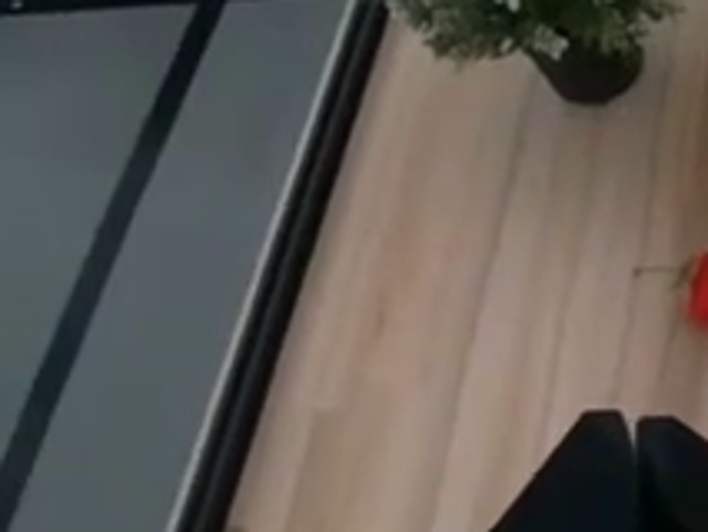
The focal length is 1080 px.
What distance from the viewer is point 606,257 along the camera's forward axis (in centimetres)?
63.4

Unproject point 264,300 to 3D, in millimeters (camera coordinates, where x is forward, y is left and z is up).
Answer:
(719, 55, -23)

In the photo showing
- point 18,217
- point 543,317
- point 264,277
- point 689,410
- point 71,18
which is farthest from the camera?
point 71,18

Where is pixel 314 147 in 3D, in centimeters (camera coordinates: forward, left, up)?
(77.5, 2.5, 8.3)

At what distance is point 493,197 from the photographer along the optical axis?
69.3cm

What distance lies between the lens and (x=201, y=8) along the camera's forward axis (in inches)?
96.08

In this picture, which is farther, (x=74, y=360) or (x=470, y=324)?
(x=74, y=360)

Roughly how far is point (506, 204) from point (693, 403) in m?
0.188

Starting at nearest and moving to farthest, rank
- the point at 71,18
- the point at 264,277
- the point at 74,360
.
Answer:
the point at 264,277 < the point at 74,360 < the point at 71,18

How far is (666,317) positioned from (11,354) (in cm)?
172.0

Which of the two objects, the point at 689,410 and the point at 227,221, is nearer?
the point at 689,410

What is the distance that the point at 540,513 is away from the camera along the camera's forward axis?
8.0 centimetres

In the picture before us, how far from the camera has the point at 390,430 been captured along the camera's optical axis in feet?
2.102

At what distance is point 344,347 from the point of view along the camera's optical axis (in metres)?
0.687

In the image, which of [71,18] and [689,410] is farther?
[71,18]

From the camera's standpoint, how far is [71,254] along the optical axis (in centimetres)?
219.0

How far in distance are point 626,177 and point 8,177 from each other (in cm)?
195.8

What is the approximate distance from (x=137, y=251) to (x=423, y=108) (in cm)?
142.9

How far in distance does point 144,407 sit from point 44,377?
0.815ft

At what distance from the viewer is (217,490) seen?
26.09 inches

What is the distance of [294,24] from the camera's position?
89.23 inches

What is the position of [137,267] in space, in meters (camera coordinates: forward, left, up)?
(2.089, 0.390, -0.005)

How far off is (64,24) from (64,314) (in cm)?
83.4
